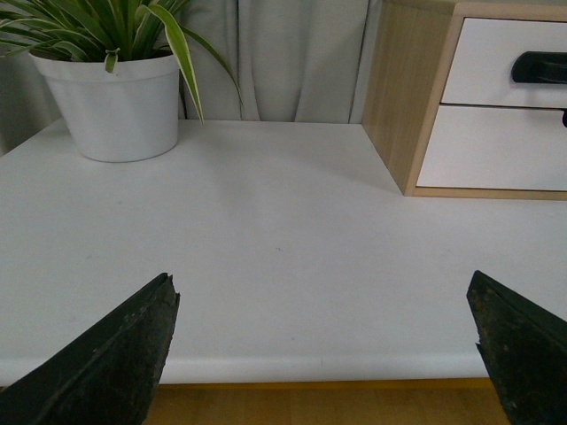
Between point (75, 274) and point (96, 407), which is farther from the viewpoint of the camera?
point (75, 274)

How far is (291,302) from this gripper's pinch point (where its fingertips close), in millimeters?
191

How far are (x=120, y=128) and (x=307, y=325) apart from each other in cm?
35.2

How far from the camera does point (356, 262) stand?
33.1cm

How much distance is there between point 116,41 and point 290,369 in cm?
39.9

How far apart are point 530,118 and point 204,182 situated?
1.244 feet

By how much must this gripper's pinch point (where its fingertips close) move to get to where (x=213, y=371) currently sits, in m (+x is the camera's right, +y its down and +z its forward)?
(-0.058, 0.086, 0.137)

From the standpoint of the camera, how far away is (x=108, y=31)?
0.394 m

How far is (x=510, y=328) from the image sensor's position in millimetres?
82

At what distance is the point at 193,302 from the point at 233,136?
368 millimetres

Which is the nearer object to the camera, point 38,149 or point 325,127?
point 38,149

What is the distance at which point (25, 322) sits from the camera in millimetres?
259

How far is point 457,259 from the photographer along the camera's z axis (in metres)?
0.339

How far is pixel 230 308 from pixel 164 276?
19.2 cm

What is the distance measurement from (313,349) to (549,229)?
31.7 cm

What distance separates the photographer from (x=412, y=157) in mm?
413

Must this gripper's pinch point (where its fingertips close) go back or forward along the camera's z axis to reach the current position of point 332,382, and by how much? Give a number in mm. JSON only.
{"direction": "forward", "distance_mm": 145}

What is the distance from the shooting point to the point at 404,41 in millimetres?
438

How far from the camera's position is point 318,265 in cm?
32.5

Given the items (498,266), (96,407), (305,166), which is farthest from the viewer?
(305,166)

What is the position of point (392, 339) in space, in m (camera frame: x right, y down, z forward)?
(0.080, 0.089, 0.258)

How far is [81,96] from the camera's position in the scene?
0.414 meters

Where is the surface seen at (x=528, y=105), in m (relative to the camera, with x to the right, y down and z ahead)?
(0.259, -0.118, 0.369)

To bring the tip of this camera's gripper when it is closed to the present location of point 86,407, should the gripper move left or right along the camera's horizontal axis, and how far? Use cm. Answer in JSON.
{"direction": "left", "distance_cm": 4.5}

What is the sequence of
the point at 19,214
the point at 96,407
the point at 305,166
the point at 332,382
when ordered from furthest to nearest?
the point at 305,166 → the point at 19,214 → the point at 332,382 → the point at 96,407

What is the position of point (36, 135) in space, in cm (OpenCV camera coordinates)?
(-39.3, -13.1, 55.8)

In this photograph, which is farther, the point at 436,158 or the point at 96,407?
the point at 436,158
